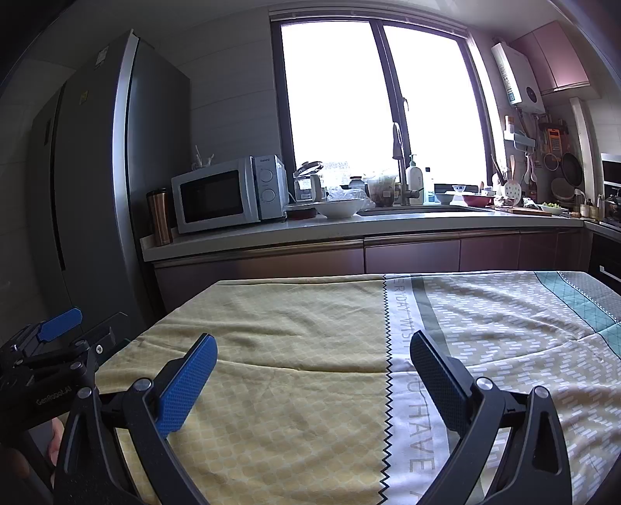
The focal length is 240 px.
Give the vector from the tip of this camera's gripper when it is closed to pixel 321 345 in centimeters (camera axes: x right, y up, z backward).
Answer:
(1.0, -5.3, -14.4)

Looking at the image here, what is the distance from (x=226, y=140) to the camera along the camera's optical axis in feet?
3.484

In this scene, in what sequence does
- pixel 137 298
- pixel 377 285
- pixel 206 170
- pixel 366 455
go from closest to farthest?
pixel 366 455 < pixel 377 285 < pixel 137 298 < pixel 206 170

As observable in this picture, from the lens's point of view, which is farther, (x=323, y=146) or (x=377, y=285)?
(x=323, y=146)

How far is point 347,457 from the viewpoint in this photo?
13.2 cm

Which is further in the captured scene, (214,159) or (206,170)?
(214,159)

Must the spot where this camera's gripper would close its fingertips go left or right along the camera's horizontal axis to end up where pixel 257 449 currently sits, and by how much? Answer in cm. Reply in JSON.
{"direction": "left", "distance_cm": 4.3}

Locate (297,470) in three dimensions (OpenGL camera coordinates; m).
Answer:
(-0.011, -0.142, -0.124)

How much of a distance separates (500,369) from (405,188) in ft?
3.473

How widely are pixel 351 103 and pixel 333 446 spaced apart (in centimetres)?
147.5

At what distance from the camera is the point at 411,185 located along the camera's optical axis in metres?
1.070

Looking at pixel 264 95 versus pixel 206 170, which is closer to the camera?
pixel 206 170

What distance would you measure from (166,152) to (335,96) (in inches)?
37.75

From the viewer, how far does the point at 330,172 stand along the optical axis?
1.189 m

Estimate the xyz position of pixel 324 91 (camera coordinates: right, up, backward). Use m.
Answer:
(0.068, 1.027, -1.101)

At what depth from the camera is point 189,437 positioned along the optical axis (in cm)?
14.5

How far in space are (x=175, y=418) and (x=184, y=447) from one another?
0.428 ft

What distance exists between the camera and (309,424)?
0.544 feet

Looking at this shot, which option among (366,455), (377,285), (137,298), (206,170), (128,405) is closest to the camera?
(128,405)

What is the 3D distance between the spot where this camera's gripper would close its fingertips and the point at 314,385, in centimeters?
11.0

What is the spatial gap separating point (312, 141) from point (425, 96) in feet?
2.666

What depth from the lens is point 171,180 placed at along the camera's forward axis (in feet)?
2.605

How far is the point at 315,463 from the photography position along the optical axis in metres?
0.129

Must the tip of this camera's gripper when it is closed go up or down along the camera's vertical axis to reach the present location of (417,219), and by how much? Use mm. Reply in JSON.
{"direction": "up", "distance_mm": 184}

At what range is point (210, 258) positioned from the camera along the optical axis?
2.252 ft

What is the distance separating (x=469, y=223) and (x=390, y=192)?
481 millimetres

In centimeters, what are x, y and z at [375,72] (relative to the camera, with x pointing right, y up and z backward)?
(38.0, 118.7, -104.0)
